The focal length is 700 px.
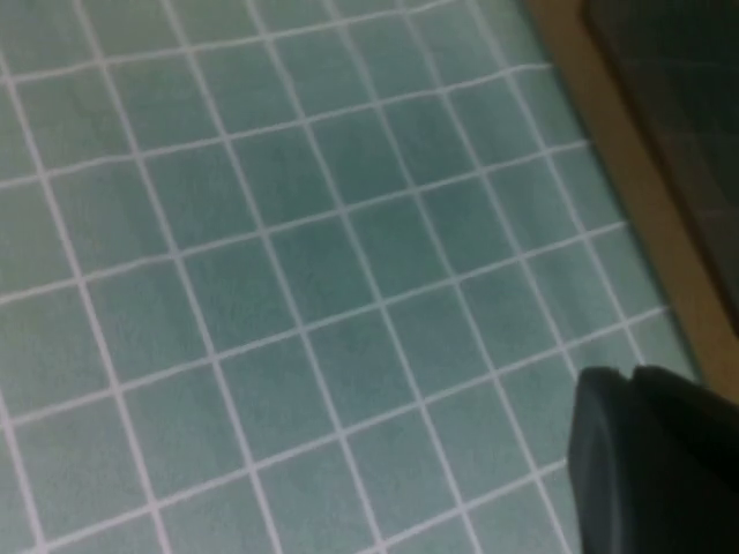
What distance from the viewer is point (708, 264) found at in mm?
336

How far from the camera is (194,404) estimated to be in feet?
0.928

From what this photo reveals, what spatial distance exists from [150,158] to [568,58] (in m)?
0.228

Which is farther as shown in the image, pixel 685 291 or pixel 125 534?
pixel 685 291

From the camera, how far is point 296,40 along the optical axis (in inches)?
13.98

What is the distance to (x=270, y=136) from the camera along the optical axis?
33.3 cm

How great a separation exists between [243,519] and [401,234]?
0.482ft

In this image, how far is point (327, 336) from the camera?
309mm

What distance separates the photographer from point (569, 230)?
36.4cm

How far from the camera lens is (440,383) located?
317 millimetres

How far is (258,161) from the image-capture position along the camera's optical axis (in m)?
0.326

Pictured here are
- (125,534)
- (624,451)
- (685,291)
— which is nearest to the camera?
(624,451)

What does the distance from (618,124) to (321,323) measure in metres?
0.191

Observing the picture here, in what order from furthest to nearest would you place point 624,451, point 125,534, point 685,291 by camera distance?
point 685,291 > point 125,534 > point 624,451

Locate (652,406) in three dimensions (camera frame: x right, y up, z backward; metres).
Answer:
(0.041, -0.017, -0.097)

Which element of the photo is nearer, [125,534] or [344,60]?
[125,534]

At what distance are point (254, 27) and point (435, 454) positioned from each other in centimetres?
22.5

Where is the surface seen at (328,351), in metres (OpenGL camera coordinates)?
(-0.014, -0.029, -0.307)

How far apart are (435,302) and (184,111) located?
147mm

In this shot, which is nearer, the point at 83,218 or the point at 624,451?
the point at 624,451

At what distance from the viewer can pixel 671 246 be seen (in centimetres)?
35.1

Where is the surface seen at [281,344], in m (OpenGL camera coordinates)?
(-0.034, -0.026, -0.301)

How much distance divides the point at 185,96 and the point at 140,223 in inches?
2.69
